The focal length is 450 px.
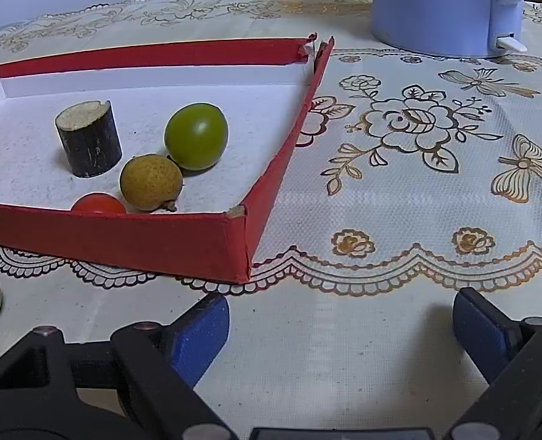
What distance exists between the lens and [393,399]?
13.5cm

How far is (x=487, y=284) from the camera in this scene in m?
0.16

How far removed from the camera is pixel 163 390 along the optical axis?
72 mm

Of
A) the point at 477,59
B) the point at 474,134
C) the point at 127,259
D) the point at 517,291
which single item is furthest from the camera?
the point at 477,59

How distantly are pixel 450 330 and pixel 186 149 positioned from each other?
15.1 cm

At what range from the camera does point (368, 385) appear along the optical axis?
0.459 feet

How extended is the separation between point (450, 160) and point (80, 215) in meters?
0.19

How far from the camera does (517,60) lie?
1.138ft

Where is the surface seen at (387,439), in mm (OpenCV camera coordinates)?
(15, 30, 56)

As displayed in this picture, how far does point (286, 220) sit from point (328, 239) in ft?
0.08

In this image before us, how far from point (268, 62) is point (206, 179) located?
120 millimetres

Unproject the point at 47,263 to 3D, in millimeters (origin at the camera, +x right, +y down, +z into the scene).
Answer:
(-108, 22, 201)

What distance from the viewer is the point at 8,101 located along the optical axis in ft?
1.23

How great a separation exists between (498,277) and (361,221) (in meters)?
0.07

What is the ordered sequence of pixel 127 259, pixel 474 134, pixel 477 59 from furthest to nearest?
pixel 477 59
pixel 474 134
pixel 127 259

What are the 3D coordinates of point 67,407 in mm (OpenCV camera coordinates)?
(-33, 30, 63)

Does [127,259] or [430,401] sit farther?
[127,259]

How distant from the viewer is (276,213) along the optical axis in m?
0.21

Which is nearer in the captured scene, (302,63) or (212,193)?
(212,193)

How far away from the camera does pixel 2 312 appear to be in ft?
0.59

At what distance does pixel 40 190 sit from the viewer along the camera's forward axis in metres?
0.25

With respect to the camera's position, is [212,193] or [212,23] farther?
[212,23]
